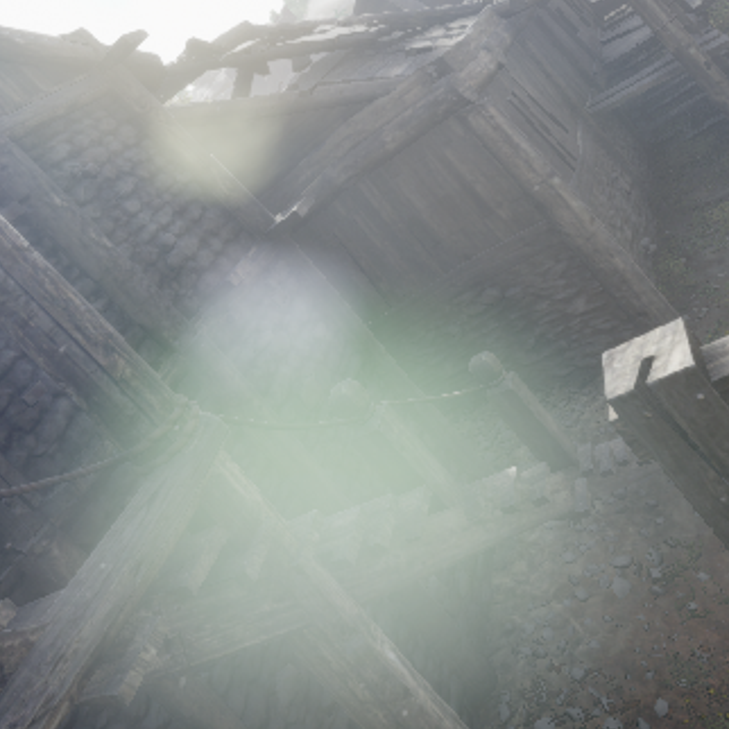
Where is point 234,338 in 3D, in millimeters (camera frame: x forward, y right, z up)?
(7825, -1429, 308)

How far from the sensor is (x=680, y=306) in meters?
12.3

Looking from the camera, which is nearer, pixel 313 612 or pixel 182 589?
pixel 182 589

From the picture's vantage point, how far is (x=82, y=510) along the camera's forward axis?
224 inches

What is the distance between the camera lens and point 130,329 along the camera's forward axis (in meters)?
6.78

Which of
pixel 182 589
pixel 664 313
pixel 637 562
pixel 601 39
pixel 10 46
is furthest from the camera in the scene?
pixel 601 39

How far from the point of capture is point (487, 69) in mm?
11532

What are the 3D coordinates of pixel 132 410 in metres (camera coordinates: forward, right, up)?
(3.77, -1.23, -0.23)

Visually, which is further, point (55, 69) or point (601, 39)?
point (601, 39)

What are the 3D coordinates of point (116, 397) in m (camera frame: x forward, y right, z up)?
(3.73, -1.30, -0.16)

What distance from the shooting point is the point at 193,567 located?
3.61m

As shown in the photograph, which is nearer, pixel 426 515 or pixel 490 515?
pixel 426 515

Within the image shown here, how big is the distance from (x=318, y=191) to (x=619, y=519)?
623cm

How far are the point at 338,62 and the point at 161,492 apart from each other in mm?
10191

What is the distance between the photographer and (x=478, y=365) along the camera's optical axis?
7189 mm

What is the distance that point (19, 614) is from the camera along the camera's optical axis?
4.82 m

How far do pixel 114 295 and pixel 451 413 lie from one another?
7518mm

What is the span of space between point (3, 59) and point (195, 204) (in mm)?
2718

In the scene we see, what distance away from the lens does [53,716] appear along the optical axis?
114 inches

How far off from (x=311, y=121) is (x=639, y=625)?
7.87 m

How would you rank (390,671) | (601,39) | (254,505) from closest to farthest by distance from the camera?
(254,505), (390,671), (601,39)

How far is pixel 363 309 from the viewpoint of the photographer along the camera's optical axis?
506 inches

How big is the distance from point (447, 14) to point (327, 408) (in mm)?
9527
